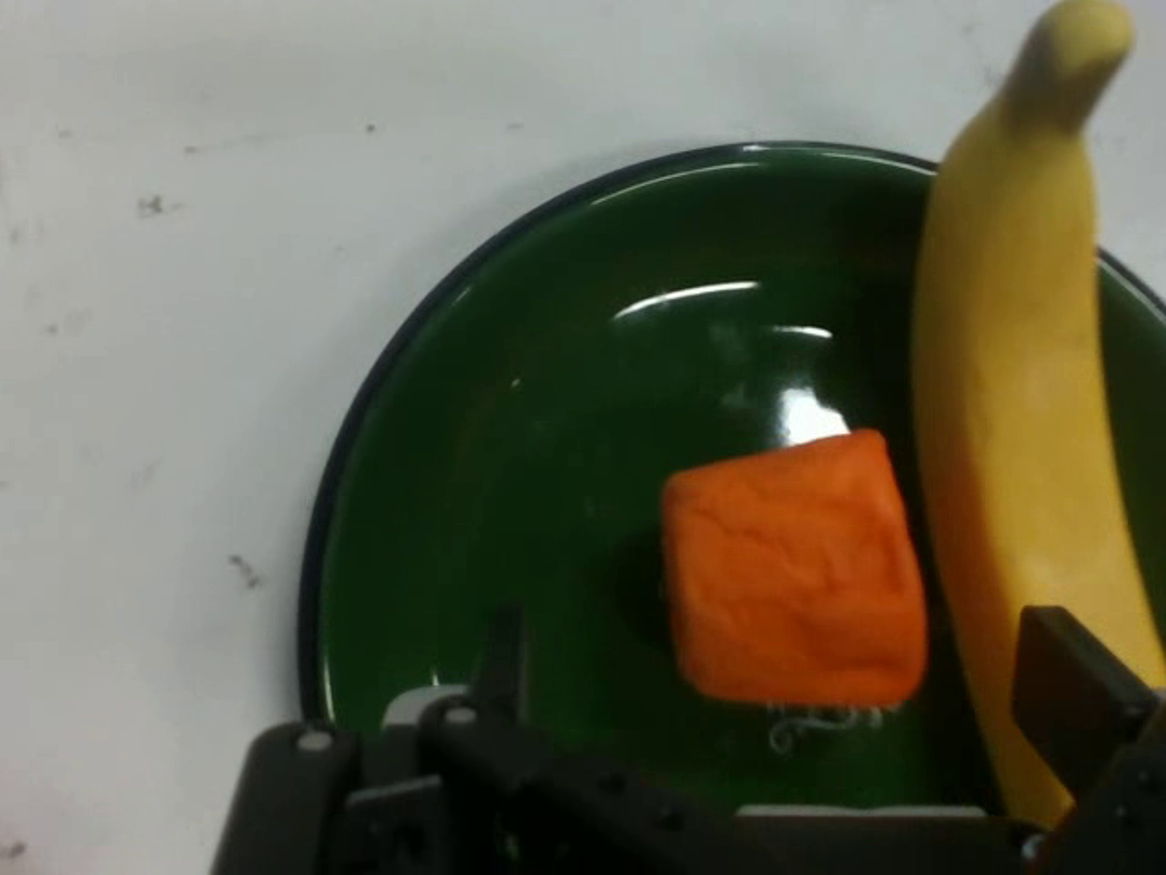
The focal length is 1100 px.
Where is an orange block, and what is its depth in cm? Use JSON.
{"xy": [795, 566], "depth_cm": 21.6}
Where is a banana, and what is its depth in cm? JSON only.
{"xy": [1021, 456], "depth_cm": 23.7}
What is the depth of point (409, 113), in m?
0.303
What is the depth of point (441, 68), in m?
0.307
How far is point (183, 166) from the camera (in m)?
0.298
